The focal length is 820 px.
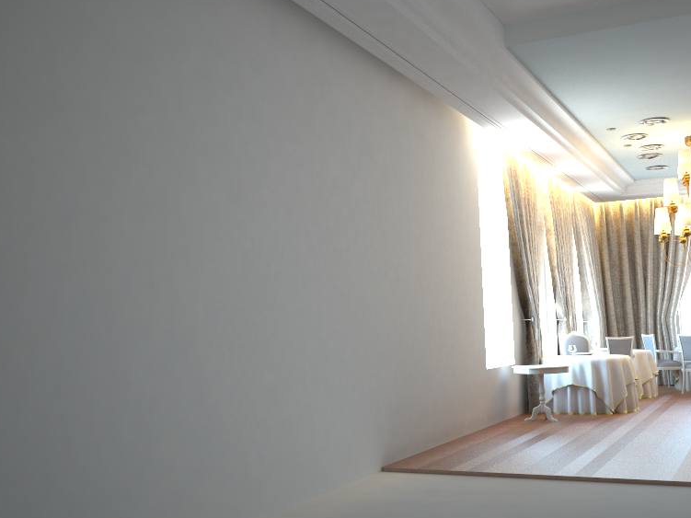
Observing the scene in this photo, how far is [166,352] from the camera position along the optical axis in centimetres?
540

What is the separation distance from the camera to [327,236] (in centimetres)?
741

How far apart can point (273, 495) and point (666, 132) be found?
9.27m

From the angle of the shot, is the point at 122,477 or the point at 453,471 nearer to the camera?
the point at 122,477

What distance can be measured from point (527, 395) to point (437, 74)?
20.4 feet

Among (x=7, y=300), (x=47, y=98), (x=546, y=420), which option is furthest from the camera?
(x=546, y=420)

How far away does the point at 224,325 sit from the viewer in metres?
5.98

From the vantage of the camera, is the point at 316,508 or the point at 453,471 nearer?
the point at 316,508

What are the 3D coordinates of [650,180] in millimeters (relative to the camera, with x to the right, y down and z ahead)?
(6382, -1630, 16718)

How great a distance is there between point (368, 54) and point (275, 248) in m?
2.86

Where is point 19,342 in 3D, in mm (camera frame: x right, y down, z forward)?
(-1704, 436, 4388)

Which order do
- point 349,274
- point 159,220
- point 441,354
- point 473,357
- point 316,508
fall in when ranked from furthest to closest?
1. point 473,357
2. point 441,354
3. point 349,274
4. point 316,508
5. point 159,220

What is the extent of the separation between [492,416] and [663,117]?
5019 mm

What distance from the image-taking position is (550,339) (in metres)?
15.0

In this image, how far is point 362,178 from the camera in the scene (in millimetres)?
8146

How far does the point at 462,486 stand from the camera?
7.19 meters

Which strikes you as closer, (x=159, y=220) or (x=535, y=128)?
(x=159, y=220)

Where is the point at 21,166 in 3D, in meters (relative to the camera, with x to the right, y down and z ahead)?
(-1.74, -0.50, 4.45)

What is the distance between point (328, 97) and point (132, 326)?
333 centimetres

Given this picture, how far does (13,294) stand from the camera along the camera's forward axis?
4.37 metres

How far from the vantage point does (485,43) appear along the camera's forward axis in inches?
329

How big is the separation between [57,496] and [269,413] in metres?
2.10

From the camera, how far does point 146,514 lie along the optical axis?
5161 mm
